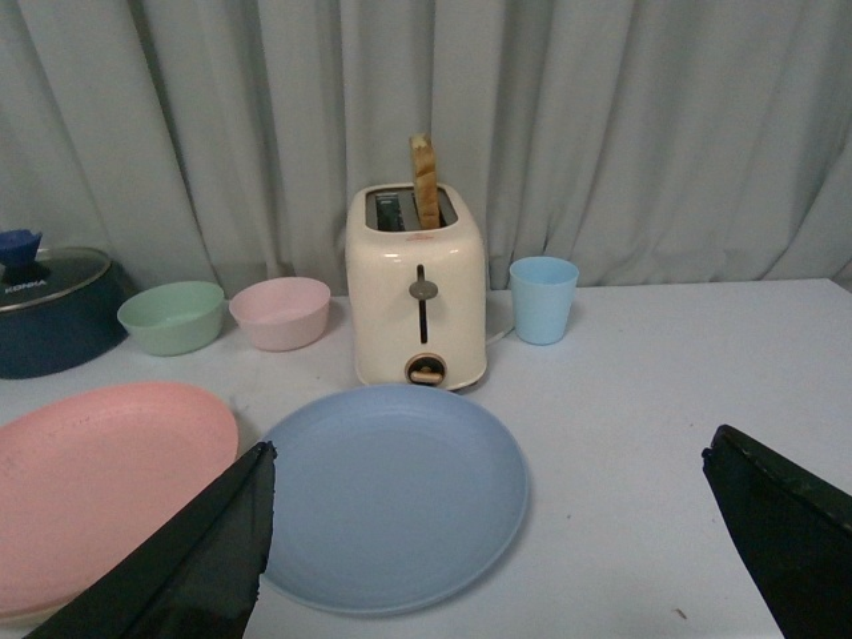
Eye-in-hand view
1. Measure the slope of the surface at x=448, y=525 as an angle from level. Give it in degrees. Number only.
1
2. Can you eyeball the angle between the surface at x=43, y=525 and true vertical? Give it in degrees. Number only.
89
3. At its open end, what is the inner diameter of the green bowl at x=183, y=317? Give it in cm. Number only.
11
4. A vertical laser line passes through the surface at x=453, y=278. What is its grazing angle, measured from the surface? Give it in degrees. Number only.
7
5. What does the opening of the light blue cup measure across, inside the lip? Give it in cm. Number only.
7
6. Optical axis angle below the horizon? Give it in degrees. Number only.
30
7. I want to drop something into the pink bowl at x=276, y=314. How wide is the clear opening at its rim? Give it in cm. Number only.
11
